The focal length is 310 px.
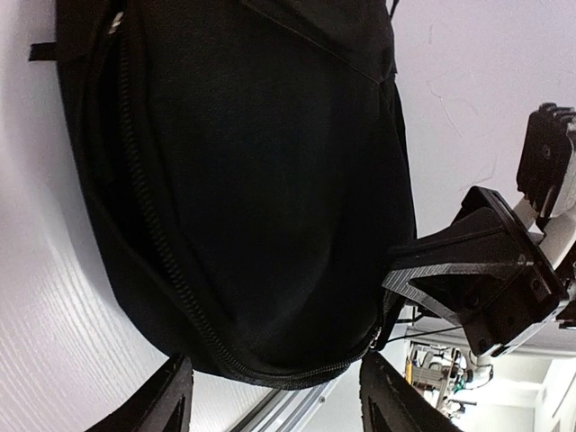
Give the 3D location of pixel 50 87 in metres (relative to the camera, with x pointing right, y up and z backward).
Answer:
(-0.130, 0.070, -0.131)

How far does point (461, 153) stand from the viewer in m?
0.573

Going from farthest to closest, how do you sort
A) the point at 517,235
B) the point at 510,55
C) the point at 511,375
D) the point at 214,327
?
the point at 511,375, the point at 510,55, the point at 517,235, the point at 214,327

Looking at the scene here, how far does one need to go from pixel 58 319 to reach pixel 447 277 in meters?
0.235

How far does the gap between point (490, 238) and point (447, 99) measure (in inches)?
21.18

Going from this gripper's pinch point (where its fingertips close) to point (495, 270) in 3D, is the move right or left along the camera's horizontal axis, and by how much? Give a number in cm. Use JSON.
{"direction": "right", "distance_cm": 11.5}

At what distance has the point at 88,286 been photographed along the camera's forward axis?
0.156 m

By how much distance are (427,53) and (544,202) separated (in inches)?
22.40

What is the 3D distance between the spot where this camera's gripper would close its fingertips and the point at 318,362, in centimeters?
4.6

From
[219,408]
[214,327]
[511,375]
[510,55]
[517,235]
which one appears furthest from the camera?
[511,375]

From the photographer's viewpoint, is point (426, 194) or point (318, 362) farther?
point (426, 194)

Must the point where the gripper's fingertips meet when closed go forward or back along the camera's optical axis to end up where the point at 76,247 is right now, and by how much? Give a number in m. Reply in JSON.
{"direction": "forward", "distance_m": 0.057}

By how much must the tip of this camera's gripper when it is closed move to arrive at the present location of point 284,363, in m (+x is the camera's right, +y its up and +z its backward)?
(0.002, -0.014, -0.028)

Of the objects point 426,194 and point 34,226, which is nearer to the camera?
point 34,226

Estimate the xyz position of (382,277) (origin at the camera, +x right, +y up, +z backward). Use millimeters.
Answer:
(53, -35, -150)

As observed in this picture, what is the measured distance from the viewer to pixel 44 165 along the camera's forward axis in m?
0.134

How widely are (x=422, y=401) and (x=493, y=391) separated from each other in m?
5.529

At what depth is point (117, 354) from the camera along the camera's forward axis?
168mm

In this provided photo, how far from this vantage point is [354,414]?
1.648 feet

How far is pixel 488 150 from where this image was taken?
535 millimetres

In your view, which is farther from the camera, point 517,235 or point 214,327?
point 517,235

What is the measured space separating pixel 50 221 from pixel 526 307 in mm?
273

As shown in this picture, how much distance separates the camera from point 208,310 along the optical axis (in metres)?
0.098

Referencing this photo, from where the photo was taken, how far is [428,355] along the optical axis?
140.89 inches

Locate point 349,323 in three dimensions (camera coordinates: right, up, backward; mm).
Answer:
(37, -60, -152)

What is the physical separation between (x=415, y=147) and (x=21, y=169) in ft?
2.238

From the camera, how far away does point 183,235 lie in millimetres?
93
